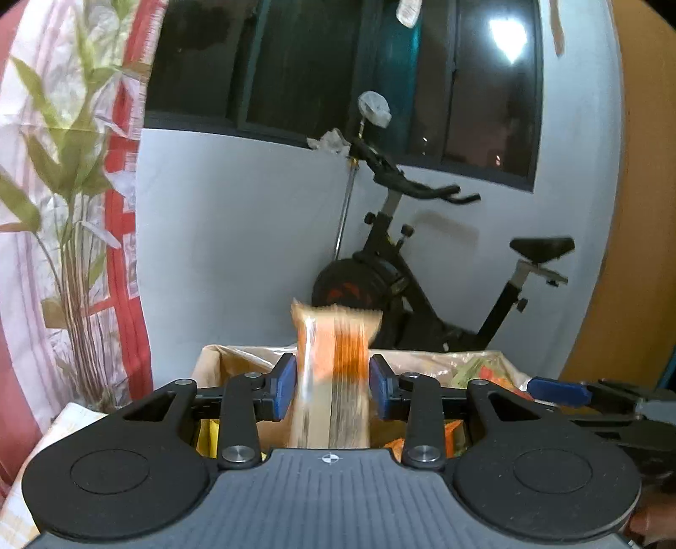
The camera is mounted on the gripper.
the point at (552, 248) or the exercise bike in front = the point at (552, 248)
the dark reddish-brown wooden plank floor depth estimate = not in this picture
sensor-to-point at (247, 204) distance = 45.1 inches
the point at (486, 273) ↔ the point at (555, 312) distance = 13.9 inches
